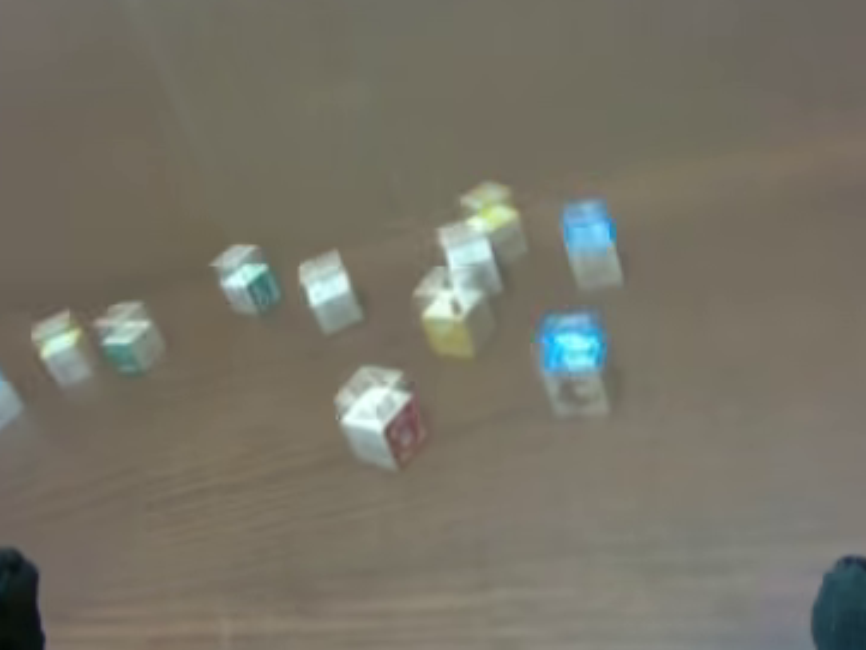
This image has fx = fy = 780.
(1) Need the left-right offset of the bee cube seen at (574,339) wrt the fingertips.
Solution: Right by 0.063 m.
(2) Am I to the right of the pale end cube seen at (382,423), meaning I should slide left?
Solution: Yes.
(3) would 0.2 m of forward travel leave the gripper short of the pale end cube seen at (382,423)
Solution: Yes.
(4) how far ahead along the gripper direction is the bee cube seen at (574,339)
Solution: 0.284 m.
